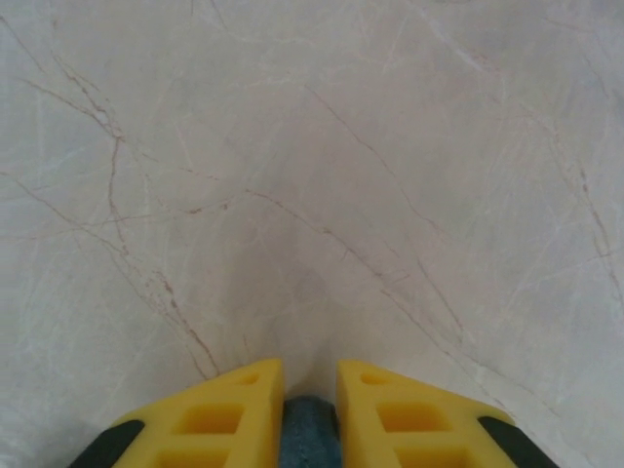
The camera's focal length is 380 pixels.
From the look of it, the surface at (327, 102) is 9 centimeters from the camera.
From the look of it, the surface at (528, 381) is 11 centimeters from the camera.
From the look of it, the surface at (283, 35) is 9 centimeters from the camera.
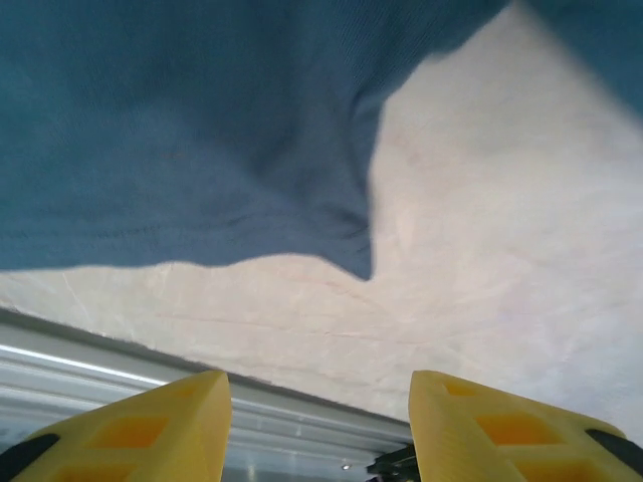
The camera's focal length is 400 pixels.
From the look of it, the surface at (85, 270) is 15 centimeters from the camera.
From the look of it, the surface at (595, 434) is 6 centimeters from the camera.
From the look of it, the surface at (458, 174) is 13 centimeters from the camera.
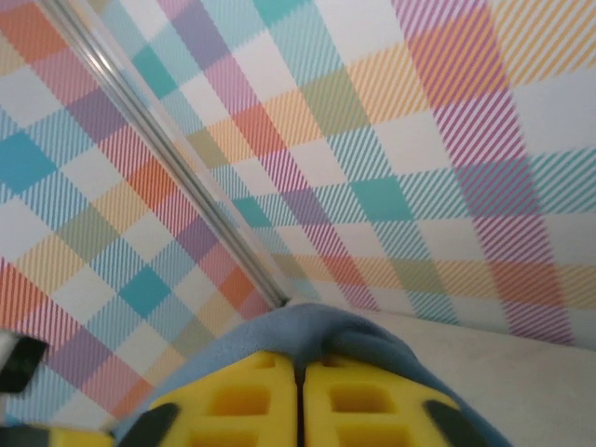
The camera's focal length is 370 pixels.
From the look of it, the surface at (545, 123) is 39 centimeters from the camera.
From the look of it, the surface at (209, 16) is 54 centimeters from the camera.
From the look of it, the surface at (14, 41) is 66 centimeters from the camera.
